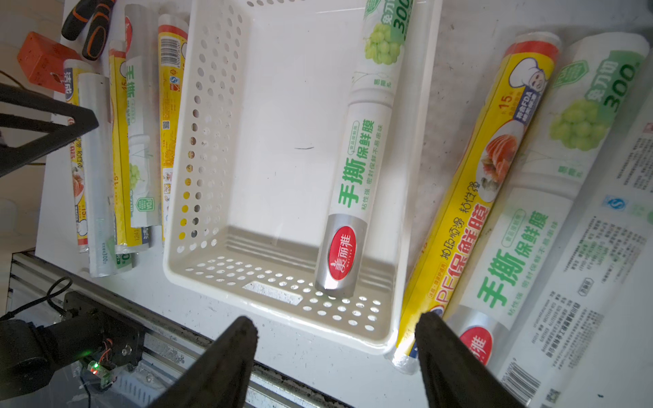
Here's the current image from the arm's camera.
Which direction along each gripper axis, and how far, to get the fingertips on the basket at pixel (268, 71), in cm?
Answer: 8.2cm left, 9.7cm up, 28.4cm forward.
